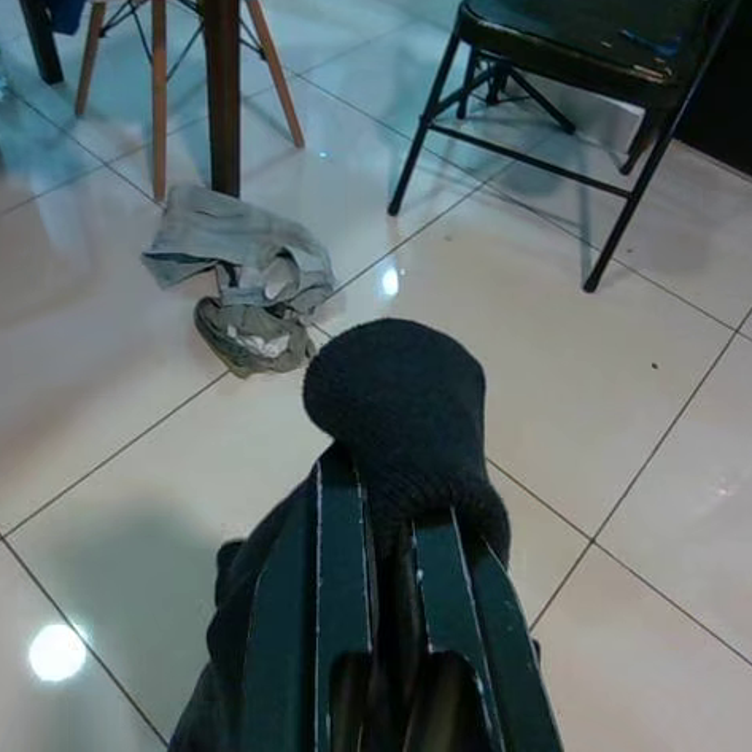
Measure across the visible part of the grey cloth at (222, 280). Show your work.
True size ≈ 30.7 cm
Edges: (146, 250), (309, 315)
Size in pixels = √((309 − 146)² + (315 − 250)²) = 175 px
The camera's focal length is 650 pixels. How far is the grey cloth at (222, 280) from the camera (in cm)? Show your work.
Depth = focal length × true size ÷ size in pixels = 650 × 30.7 ÷ 175 = 114.0 cm
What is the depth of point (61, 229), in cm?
119.8
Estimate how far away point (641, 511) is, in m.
0.967
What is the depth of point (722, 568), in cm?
92.7
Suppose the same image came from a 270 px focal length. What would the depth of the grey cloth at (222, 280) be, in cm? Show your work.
Depth = focal length × true size ÷ size in pixels = 270 × 30.7 ÷ 175 = 47.4 cm
